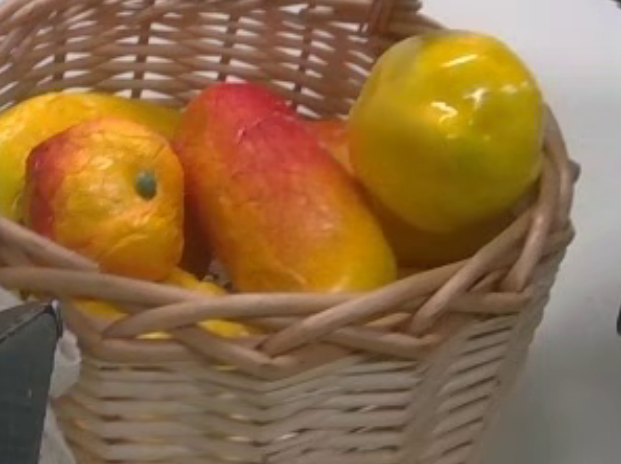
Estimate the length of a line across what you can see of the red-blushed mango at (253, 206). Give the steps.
Actual size ≈ 4.6 cm
Opposite edges: (201, 233), (341, 163)
Size in the image = sqrt((341 - 201)^2 + (233 - 163)^2) = 157 px
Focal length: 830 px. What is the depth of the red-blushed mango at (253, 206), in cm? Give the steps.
Distance = focal length * actual size / size in the image = 830 * 4.6 / 157 = 24.3 cm
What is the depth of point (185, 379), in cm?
16.8
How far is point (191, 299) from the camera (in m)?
0.161
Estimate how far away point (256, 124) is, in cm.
25.0
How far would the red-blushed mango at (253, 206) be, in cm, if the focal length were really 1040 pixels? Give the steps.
Distance = focal length * actual size / size in the image = 1040 * 4.6 / 157 = 30.5 cm
